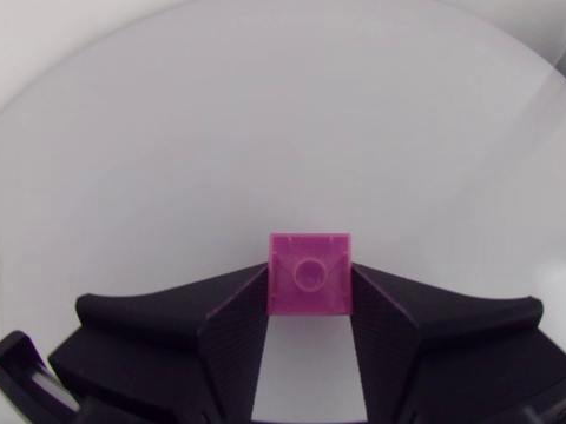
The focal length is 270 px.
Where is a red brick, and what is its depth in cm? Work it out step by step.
Pixel: (311, 265)
Edge pixels: (310, 233), (310, 315)
Apparent size = 315 − 233 = 82 px
Actual size ≈ 3.1 cm
Distance = focal length × actual size ÷ apparent size = 270 × 3.1 ÷ 82 = 10.2 cm
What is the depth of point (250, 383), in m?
0.07
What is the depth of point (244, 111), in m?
0.16
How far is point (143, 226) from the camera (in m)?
0.13
